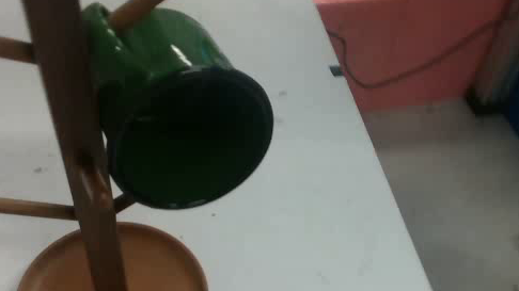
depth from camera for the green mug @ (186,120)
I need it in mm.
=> 395
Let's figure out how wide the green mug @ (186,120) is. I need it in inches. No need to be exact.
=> 3
